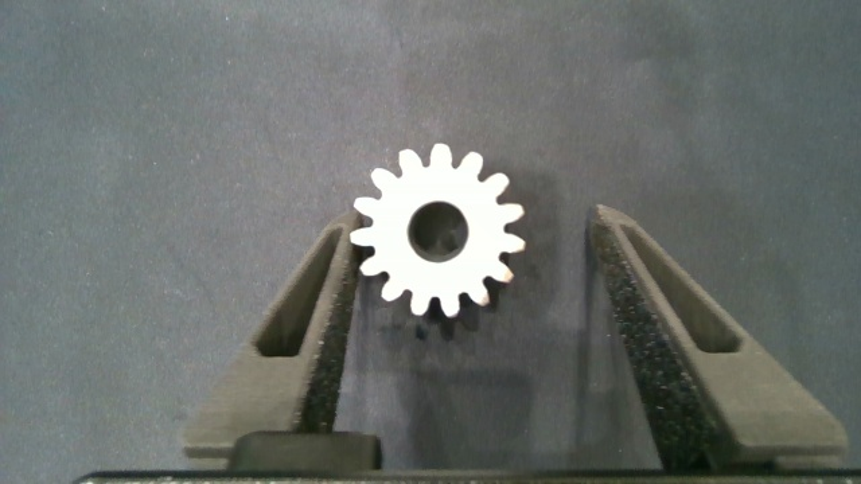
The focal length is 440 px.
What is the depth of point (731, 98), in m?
0.12
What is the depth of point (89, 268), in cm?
13.3
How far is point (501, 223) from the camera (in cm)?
10.5
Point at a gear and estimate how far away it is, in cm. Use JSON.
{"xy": [437, 237], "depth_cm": 12.0}
